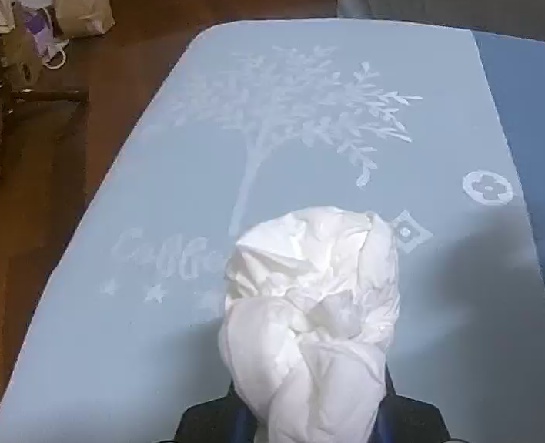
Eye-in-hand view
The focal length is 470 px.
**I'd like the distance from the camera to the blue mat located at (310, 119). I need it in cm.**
33

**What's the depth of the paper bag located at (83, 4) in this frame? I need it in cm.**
167

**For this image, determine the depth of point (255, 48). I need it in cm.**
42

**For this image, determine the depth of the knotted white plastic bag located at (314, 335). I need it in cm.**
10

